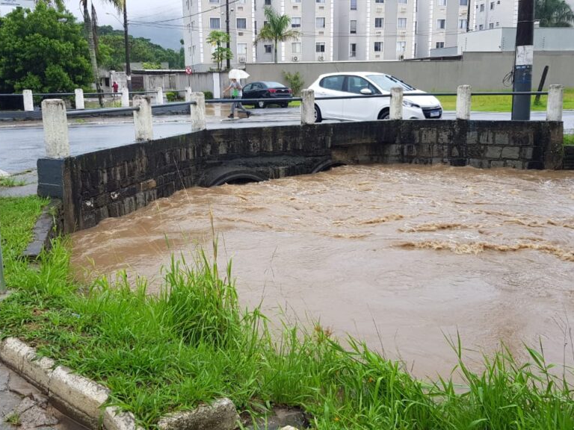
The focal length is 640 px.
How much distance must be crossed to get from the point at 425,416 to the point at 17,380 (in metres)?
2.39

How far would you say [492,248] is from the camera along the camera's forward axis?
8.15 m

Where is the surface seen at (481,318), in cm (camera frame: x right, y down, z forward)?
(175, 93, 577)

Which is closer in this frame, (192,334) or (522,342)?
(192,334)

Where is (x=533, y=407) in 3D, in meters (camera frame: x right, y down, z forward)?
(1.20, 0.94, 3.13)

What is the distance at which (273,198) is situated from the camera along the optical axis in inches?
455

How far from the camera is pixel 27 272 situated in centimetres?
505

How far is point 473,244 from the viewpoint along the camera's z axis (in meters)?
8.29

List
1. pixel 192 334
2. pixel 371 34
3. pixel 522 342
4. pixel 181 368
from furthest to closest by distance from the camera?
pixel 371 34 → pixel 522 342 → pixel 192 334 → pixel 181 368

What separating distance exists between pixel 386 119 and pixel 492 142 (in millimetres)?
2573

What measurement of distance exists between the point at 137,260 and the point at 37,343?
357cm

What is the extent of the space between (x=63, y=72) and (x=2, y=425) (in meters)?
28.3

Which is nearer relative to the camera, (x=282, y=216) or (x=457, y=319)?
(x=457, y=319)

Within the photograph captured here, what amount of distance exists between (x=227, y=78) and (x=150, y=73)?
1436 centimetres

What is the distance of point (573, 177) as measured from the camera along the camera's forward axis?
13287 millimetres

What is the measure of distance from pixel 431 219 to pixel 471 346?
15.5 feet

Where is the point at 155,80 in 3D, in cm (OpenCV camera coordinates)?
(-1025, -1048, 4936)

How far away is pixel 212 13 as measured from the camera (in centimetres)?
6173

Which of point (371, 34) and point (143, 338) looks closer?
point (143, 338)

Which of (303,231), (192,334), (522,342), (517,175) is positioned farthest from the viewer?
(517,175)

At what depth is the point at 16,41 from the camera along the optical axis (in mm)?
28399

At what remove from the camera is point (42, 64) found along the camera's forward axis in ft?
95.1

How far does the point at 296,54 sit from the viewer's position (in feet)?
213
